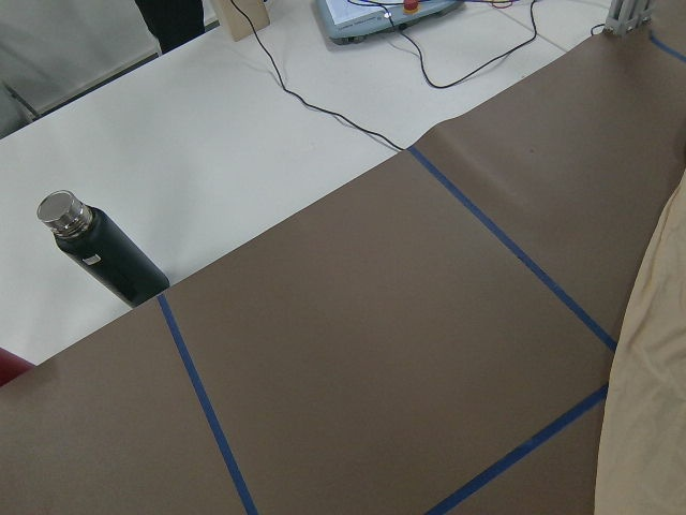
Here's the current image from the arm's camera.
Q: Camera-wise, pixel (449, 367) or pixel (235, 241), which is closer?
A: pixel (449, 367)
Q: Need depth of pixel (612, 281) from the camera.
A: ~554mm
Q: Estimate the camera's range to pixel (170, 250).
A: ~829mm
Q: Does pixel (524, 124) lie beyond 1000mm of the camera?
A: no
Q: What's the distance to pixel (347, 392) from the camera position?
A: ~543mm
